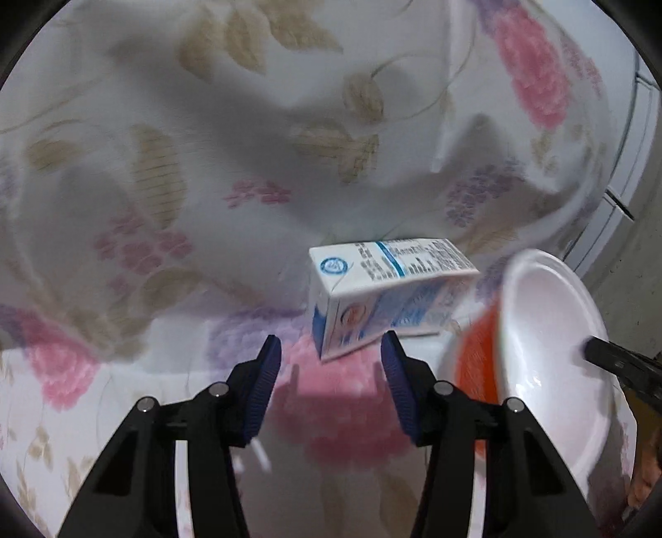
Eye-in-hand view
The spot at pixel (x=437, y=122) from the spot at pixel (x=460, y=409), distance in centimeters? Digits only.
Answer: 12.6
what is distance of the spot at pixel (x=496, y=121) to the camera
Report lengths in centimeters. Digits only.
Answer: 10.6
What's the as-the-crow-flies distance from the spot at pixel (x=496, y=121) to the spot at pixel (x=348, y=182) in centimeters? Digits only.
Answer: 10.3
